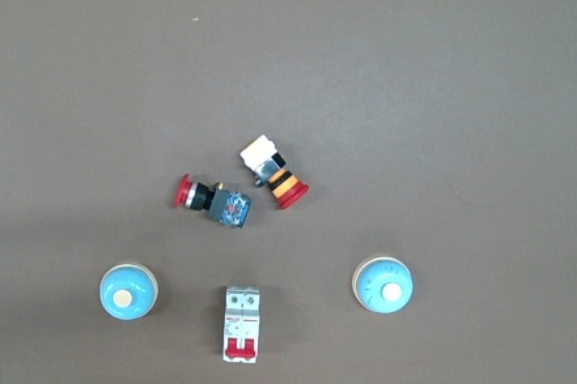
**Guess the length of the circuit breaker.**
Roughly 77 mm

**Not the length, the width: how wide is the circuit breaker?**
Roughly 36 mm

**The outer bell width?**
Roughly 63 mm

